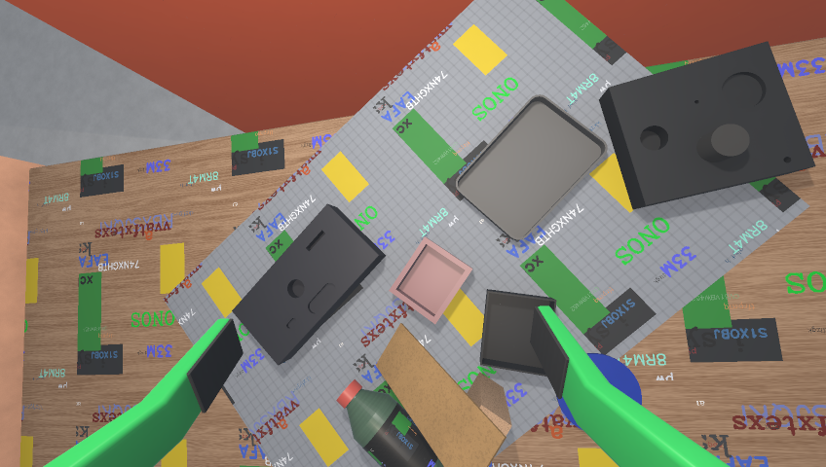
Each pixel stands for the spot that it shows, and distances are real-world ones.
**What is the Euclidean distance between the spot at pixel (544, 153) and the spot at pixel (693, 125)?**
0.143 m

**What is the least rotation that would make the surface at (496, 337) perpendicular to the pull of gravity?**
0°

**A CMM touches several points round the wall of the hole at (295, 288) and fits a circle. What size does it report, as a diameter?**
0.023 m

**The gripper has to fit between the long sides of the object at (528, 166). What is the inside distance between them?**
0.102 m

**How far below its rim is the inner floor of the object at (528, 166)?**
0.012 m

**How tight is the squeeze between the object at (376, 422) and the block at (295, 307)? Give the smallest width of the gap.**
0.078 m

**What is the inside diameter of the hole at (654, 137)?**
0.027 m

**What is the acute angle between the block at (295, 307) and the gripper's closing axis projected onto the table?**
44°

